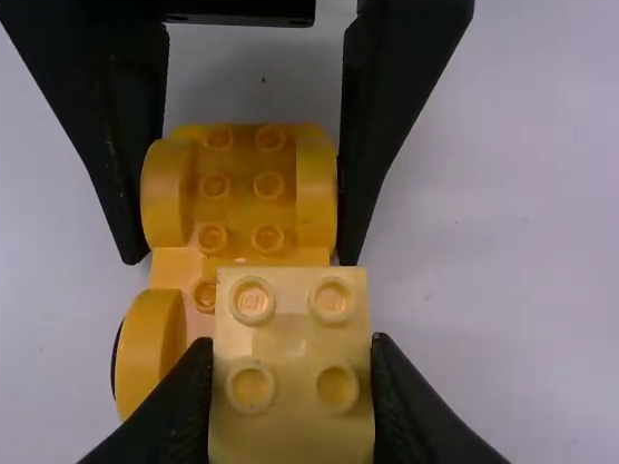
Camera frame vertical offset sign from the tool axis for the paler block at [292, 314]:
Up.
